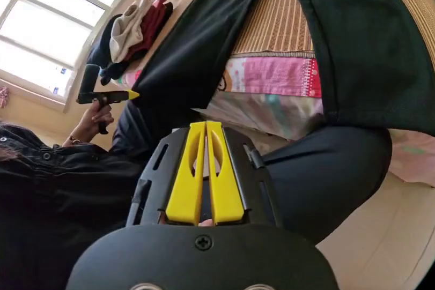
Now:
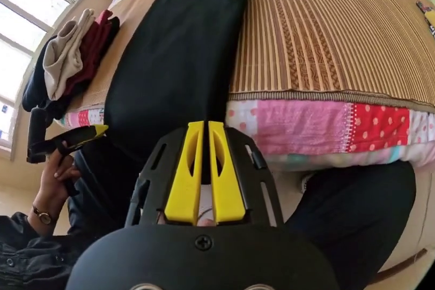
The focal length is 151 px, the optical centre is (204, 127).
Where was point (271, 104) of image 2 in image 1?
[253, 59]
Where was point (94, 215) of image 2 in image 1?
[134, 139]
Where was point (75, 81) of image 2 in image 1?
[135, 49]
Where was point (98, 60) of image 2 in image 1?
[154, 35]
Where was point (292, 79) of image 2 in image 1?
[270, 45]
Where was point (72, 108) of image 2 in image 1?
[129, 70]
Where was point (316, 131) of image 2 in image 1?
[281, 76]
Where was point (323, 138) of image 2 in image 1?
[286, 82]
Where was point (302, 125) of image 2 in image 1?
[271, 72]
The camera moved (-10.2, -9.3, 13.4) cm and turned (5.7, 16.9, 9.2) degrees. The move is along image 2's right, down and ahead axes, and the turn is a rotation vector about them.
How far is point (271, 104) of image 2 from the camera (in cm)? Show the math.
Match in image 1: (253, 59)
Lens distortion: too large to triangulate
Depth by eye ≈ 19.7 cm
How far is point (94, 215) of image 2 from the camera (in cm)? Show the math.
Match in image 1: (134, 139)
Lens distortion: too large to triangulate
Depth by eye ≈ 32.0 cm
